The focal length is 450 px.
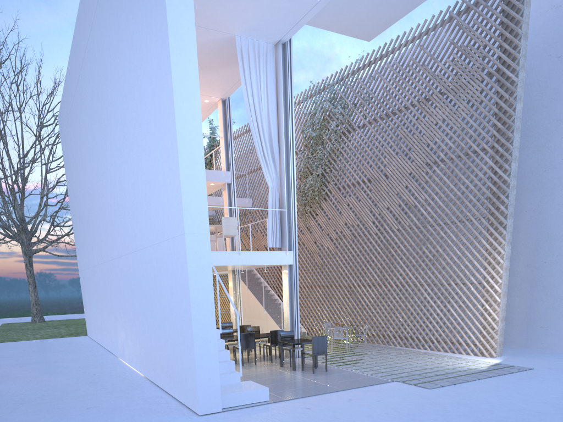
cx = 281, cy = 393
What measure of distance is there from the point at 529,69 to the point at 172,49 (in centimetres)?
507

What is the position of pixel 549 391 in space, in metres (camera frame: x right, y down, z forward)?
(2.36, -0.01, 3.99)

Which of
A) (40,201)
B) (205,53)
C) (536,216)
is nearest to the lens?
(205,53)

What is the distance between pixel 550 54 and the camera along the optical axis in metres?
5.50

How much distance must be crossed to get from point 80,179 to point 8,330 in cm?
653

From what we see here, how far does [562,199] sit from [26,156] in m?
14.3

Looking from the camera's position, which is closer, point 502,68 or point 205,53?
point 502,68

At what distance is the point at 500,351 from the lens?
572 centimetres

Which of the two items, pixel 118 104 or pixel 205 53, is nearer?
pixel 118 104

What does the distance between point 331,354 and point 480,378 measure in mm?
2239

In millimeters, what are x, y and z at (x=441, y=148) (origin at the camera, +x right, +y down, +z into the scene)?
(2491, -3811, 7057)

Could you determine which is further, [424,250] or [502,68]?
[424,250]

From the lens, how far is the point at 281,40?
5235mm

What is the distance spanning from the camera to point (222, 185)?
7.33 meters

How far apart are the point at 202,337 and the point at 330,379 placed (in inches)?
67.1

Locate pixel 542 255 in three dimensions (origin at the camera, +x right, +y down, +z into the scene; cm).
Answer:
(343, -180, 593)

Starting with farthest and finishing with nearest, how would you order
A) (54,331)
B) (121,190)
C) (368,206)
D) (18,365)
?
(54,331)
(368,206)
(18,365)
(121,190)

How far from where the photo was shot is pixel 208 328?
351 centimetres

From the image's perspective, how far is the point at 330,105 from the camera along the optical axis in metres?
7.17

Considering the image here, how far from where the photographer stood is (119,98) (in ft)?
14.5

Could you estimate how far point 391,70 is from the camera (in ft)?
20.2

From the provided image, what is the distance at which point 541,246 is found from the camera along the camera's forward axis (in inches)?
234

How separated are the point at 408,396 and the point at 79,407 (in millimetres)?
2909
